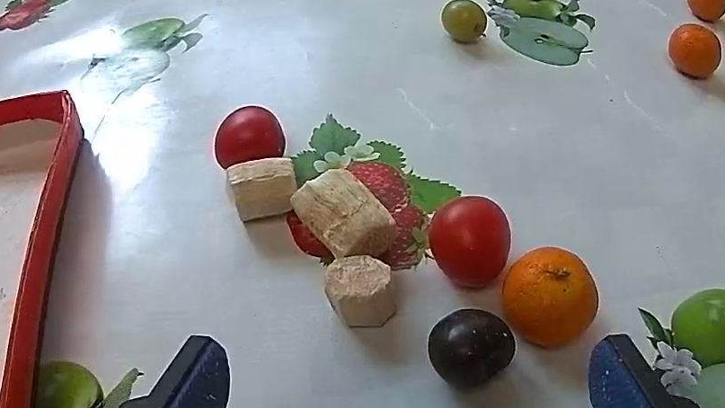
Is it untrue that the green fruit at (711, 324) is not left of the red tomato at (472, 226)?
no
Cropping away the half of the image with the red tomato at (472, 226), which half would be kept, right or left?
left
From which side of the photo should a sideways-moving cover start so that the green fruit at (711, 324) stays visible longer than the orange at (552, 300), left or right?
left
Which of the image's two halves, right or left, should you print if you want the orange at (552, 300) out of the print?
left
